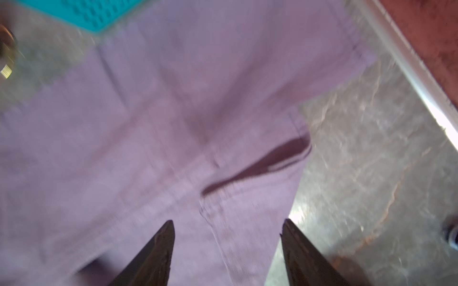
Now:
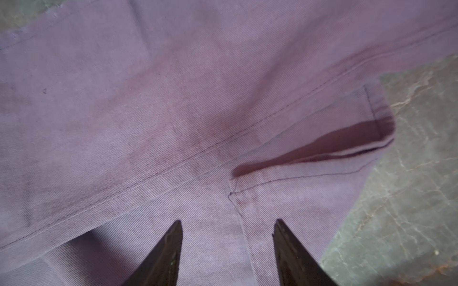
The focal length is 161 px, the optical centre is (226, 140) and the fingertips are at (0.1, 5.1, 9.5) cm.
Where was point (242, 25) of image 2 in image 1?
[195, 79]
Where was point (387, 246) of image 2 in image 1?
[326, 230]
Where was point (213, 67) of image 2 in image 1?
[176, 114]
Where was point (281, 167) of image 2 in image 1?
[237, 183]
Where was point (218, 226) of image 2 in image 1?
[197, 237]
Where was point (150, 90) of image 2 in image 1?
[130, 139]
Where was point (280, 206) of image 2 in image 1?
[241, 213]
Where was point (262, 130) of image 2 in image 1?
[219, 157]
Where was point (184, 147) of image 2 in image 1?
[162, 179]
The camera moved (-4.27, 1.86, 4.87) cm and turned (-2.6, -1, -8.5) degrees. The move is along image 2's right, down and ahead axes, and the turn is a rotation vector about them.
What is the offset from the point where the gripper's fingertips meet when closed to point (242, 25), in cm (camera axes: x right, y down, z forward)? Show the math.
Match in image 1: (195, 79)
Lens distortion: small
Corrected for the turn = (195, 79) rotated by (2.6, 1, 8.5) degrees = (207, 67)
Disparity in y = 67 - 25 = 42 px
Pixels from centre = 67 - 140 = -73 px
Depth = (focal length · move down - pixels from centre · move ahead) / disparity = (161 · 1.86 - (-73) · 4.87) / 42 = (299.46 - (-355.51)) / 42 = 654.97 / 42 = 15.6 cm
Right of the camera ≈ 1.6 cm
Down from the camera ≈ -10.4 cm
Offset = (right, down, depth) - fingertips = (1.6, -10.4, 15.6) - (0.1, 5.1, 9.5) = (1.5, -15.5, 6.1) cm
Would closing now pinch that exact spot? no
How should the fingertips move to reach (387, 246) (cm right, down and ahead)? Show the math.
Match in image 1: (326, 230)
Lens distortion: small
Corrected for the turn = (326, 230) rotated by (2.6, 1, 8.5) degrees = (314, 235)
Disparity in x = 314 - 387 = -73 px
Pixels from centre = 314 - 226 = 88 px
Depth = (focal length · move right - pixels from centre · move ahead) / disparity = (161 · (-4.27) - 88 · 4.87) / (-73) = (-687.47 - 428.56) / (-73) = -1116.03 / (-73) = 15.3 cm
Right of the camera ≈ 15.4 cm
Down from the camera ≈ 9.5 cm
Offset = (right, down, depth) - fingertips = (15.4, 9.5, 15.3) - (0.1, 5.1, 9.5) = (15.3, 4.4, 5.8) cm
Would closing now pinch that exact spot? no
